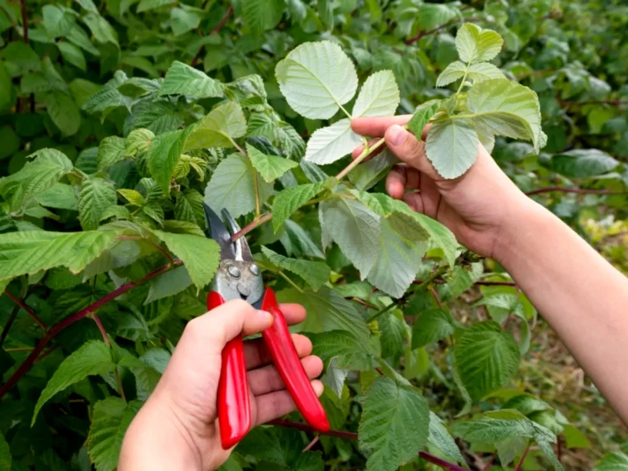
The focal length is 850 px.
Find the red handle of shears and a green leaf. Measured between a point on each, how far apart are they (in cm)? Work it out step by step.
Red handle of shears: at (232, 388), depth: about 68.2 cm
Green leaf: at (326, 311), depth: about 83.4 cm
Difference in the image plane: about 9.1 cm
Depth difference = 83.4 - 68.2 = 15.2 cm
Distance = sqrt(difference in the image plane^2 + depth difference^2) = sqrt(9.1^2 + 15.2^2) = 17.7 cm
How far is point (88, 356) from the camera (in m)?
0.700
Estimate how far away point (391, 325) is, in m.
1.000
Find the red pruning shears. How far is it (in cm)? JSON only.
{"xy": [274, 337], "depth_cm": 73.2}
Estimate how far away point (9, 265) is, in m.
0.617
